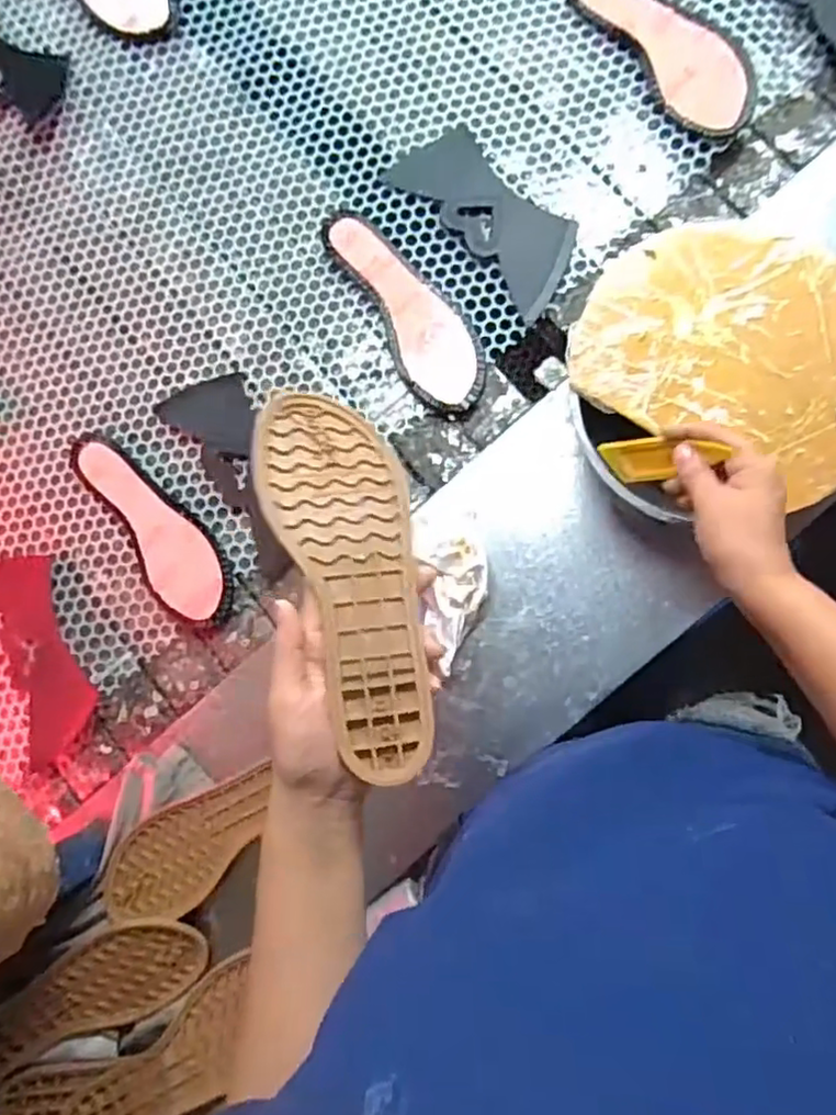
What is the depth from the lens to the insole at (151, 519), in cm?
71.4
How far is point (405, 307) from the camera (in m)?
0.69
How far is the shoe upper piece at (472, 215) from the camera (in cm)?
70.4
